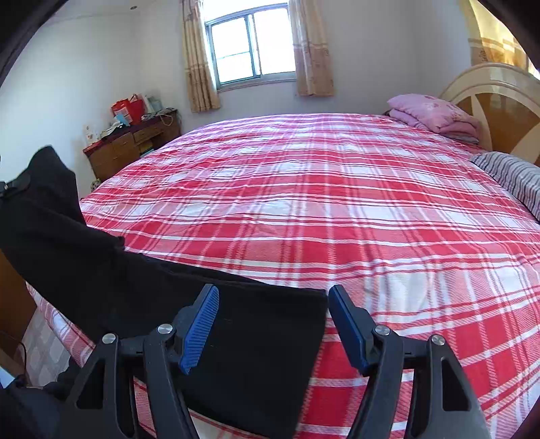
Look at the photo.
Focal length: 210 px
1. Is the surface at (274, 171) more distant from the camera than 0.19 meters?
yep
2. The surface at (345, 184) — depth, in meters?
0.374 meters
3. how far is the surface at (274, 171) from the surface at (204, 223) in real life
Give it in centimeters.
21.0 centimeters
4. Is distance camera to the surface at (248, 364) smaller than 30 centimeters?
yep
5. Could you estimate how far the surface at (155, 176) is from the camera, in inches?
22.9 inches
